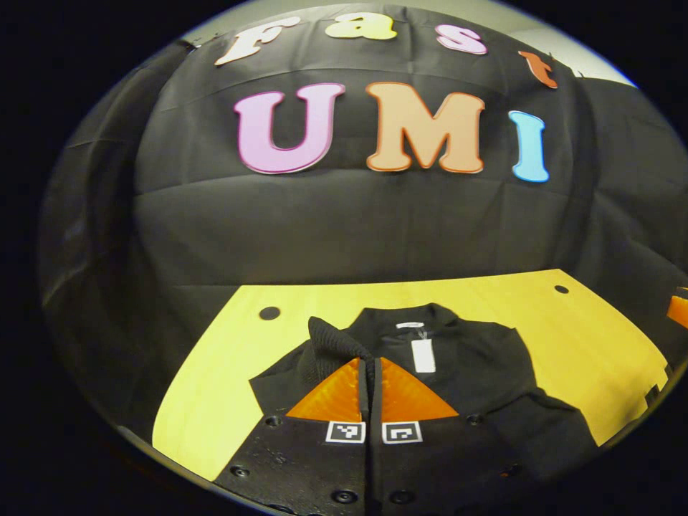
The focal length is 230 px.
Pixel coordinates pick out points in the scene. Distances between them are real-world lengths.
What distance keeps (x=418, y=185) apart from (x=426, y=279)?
12.37 inches

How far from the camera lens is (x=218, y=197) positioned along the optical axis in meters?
0.53

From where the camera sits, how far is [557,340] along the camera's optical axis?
0.27 metres

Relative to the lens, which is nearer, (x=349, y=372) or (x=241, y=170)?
(x=349, y=372)

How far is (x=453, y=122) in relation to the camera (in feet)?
1.42

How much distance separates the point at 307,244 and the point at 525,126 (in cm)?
77.8

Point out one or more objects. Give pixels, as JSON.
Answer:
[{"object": "sleeve", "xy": [337, 343]}]

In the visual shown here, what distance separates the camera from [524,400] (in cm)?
17.4

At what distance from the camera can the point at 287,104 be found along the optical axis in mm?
445

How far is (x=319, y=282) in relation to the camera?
2.117 ft

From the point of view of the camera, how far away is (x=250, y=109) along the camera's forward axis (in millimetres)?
449

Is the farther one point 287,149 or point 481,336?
point 287,149

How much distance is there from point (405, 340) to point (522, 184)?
1.975 ft

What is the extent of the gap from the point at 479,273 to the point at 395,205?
0.38m

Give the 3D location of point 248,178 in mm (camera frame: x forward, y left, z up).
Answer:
(509, 248, 225)

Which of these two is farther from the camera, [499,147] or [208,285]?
[208,285]

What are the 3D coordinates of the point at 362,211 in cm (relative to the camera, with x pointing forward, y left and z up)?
(54.9, -4.3, 13.0)

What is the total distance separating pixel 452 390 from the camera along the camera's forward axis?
238 mm
